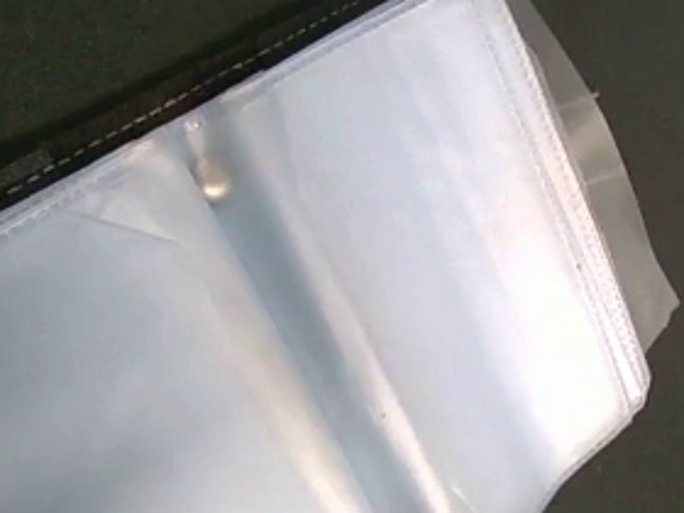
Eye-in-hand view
How far off is point (599, 164) from whoever took this picture, in centimeters? Use a full sentence. -> Seen from the camera, point (599, 164) lies at a depth of 22.1 centimeters.
Between point (599, 164) and point (162, 13), how far is it, in centimeters? Use a full sentence. -> In the real scene, point (162, 13) and point (599, 164) are separated by 11.3 centimeters, point to point.
Of point (162, 13) and point (643, 475), which lies nearer to the camera? Use a full sentence. -> Between point (643, 475) and point (162, 13), the nearer to the camera turns out to be point (162, 13).
Estimate the distance between the camera and point (42, 47). Answer in centimeters. Use a full sentence. -> As far as I can tell, point (42, 47) is 13.7 centimeters from the camera.
Do you think point (394, 47) or point (602, 360) is closer to the camera? Use a full sentence. -> For point (394, 47) versus point (602, 360), closer to the camera is point (394, 47).
